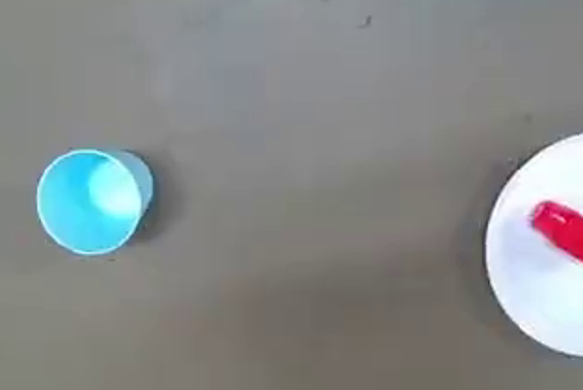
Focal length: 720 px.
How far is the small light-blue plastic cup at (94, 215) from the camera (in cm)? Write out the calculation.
Physical size ≈ 8.2 cm
Endpoints: (94, 150), (94, 254)
Size in the image = 254 - 150 = 104 px
Distance = focal length · physical size / size in the image = 720 · 8.2 / 104 = 56.8 cm
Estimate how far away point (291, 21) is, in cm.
57.0
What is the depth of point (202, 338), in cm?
61.8
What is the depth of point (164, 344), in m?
0.621
